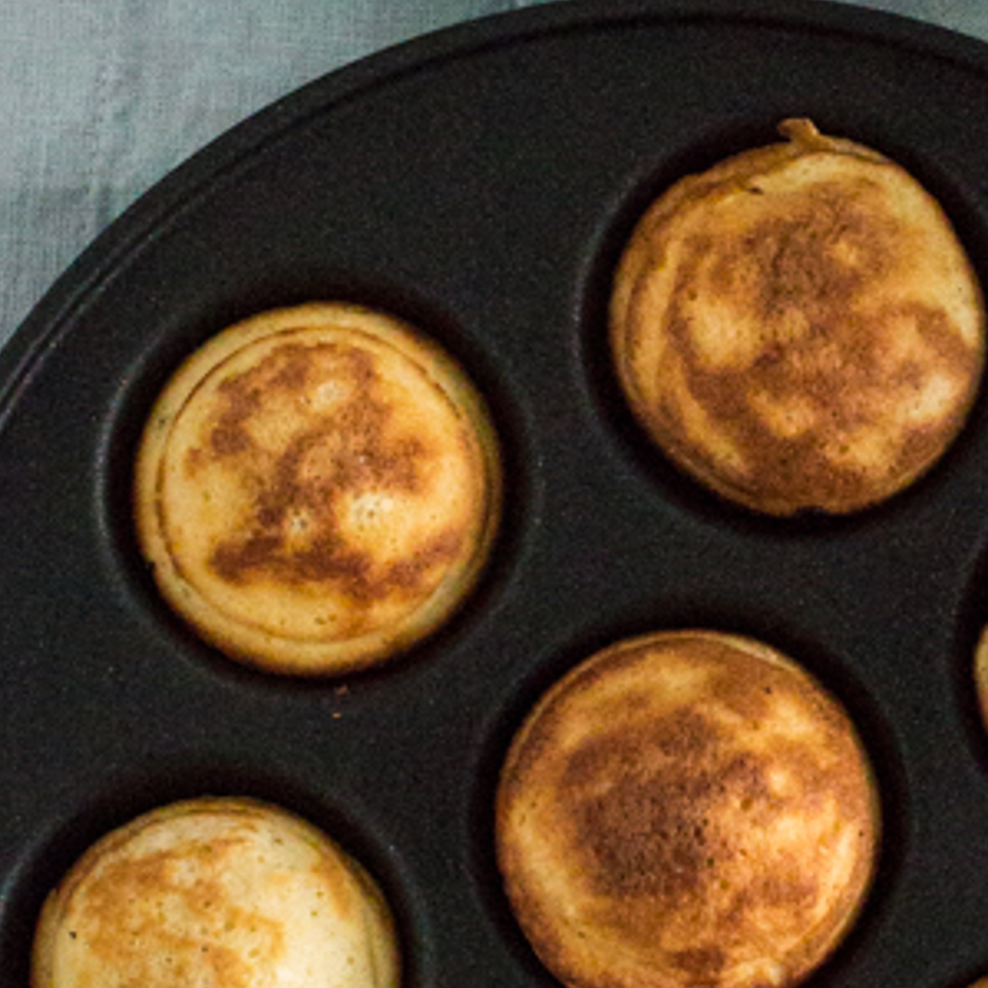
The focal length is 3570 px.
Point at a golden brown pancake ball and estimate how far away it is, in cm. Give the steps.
Pixel: (798, 325)
Edge pixels: (722, 166), (883, 494)
Span in the image = √((883 - 722)² + (494 - 166)²) = 365 px
Real span ≈ 5.1 cm
Depth = focal length · real span / span in the image = 3570 · 5.1 / 365 = 49.9 cm
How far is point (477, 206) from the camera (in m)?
0.494
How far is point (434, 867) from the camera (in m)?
0.489
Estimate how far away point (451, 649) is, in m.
0.493
